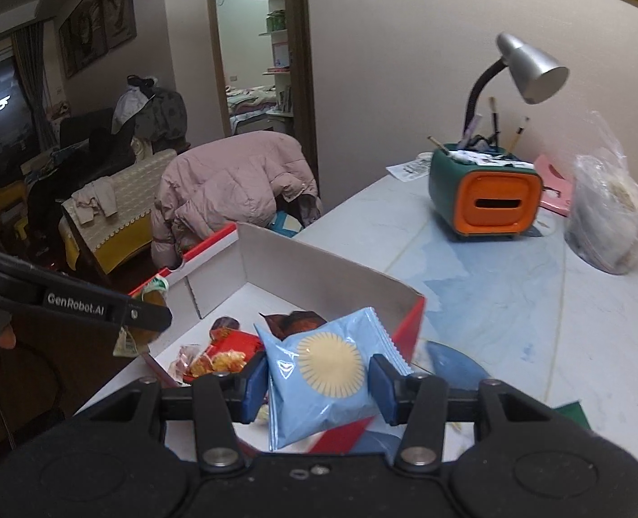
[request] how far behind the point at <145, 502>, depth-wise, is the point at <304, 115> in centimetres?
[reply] around 260.3 centimetres
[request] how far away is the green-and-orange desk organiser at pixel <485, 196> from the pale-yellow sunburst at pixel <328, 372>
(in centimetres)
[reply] around 49.8 centimetres
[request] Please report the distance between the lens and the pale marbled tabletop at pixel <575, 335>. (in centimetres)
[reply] around 37.4 centimetres
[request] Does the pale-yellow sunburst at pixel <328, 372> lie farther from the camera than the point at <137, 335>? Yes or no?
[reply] no
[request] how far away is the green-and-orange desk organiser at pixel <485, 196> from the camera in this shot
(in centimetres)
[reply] around 51.4 centimetres
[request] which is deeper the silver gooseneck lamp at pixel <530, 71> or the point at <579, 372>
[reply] the silver gooseneck lamp at pixel <530, 71>
